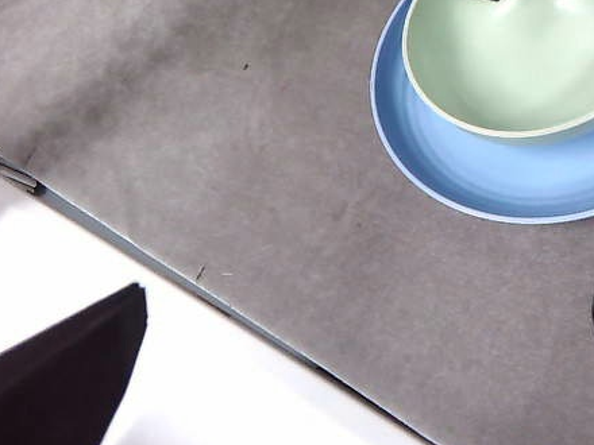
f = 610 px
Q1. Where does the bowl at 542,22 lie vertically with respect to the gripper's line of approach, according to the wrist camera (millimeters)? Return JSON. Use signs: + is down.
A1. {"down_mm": -12}

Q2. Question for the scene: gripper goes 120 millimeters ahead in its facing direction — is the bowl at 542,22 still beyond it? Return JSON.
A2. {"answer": true}

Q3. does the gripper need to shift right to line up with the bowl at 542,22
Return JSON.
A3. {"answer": true}

